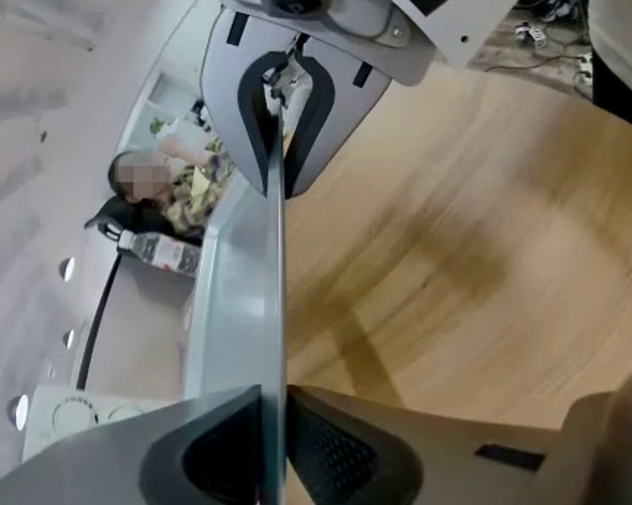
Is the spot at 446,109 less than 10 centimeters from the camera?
nope
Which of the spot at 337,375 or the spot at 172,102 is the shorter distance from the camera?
spot at 337,375
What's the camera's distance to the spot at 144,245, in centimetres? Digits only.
34.2
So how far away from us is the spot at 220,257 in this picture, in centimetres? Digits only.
21.9
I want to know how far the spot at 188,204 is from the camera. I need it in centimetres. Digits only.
70.9
